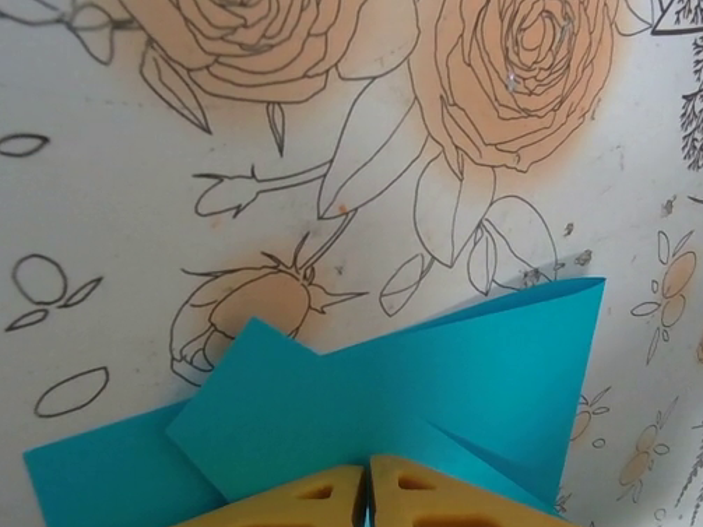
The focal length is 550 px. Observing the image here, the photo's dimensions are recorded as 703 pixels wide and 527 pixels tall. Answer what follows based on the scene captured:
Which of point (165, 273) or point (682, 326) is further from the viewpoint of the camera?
point (682, 326)

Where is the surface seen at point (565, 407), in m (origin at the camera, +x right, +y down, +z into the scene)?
(0.045, 0.030, 0.114)

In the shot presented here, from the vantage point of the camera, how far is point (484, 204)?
86 mm

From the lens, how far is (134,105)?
5.5 centimetres

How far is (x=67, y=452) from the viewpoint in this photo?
2.48 inches

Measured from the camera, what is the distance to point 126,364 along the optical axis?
2.50 inches

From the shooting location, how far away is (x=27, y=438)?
0.198 ft

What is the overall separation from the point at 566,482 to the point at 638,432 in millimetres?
28

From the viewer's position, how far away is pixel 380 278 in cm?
8.0

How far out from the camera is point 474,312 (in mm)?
92

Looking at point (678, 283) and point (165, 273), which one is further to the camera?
point (678, 283)

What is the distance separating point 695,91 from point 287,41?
8.6 centimetres

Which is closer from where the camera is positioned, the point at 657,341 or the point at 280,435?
the point at 280,435

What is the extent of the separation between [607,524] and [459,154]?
0.134 m

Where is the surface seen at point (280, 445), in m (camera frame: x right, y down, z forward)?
(-0.010, 0.026, 0.079)

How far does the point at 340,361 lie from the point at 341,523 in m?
0.022

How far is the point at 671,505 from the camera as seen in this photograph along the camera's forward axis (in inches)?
7.12
